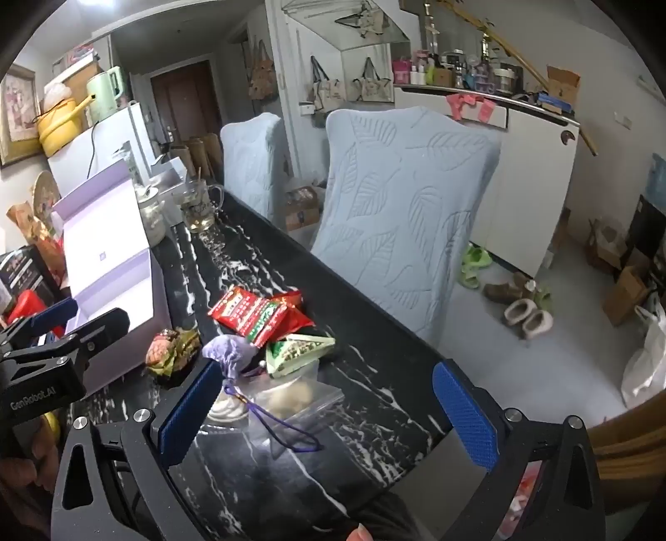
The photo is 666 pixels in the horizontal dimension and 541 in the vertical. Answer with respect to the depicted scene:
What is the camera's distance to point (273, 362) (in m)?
0.251

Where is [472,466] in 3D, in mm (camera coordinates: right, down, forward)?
(518, 656, 637)

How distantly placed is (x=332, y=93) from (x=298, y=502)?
239.0 cm

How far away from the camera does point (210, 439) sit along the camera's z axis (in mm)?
211

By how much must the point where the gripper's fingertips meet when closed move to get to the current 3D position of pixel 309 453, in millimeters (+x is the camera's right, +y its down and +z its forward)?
(-18, 120, 70)

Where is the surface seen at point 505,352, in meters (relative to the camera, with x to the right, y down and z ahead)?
(0.835, 0.322, 0.969)

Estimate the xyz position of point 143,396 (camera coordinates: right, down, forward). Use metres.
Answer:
(-0.241, 0.147, 0.247)

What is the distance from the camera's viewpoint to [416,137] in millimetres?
461

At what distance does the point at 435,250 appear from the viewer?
477mm

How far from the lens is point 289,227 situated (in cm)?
186.3

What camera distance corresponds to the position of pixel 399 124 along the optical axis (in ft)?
1.600

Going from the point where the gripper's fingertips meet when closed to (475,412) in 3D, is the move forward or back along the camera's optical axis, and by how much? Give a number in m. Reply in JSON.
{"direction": "back", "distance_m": 0.061}

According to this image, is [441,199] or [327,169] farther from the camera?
[327,169]

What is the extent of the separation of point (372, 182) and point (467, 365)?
88.8 cm

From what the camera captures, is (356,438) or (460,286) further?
(460,286)

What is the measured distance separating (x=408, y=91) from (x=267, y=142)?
4.024 ft

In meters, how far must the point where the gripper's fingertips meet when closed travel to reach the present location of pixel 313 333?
0.176

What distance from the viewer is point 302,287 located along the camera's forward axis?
14.37 inches

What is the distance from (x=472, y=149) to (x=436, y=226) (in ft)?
0.561

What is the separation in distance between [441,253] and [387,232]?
13.5 centimetres

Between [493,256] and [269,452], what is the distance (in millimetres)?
1683

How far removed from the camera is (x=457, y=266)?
0.463 metres

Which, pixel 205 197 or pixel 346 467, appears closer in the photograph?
pixel 346 467

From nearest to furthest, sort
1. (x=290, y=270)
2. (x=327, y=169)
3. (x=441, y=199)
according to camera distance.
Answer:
(x=290, y=270)
(x=441, y=199)
(x=327, y=169)

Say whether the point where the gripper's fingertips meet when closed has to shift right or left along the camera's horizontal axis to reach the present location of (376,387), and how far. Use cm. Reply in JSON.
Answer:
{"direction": "right", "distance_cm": 4.8}

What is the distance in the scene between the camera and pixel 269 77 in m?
1.621

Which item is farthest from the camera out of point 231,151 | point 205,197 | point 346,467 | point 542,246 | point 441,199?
point 542,246
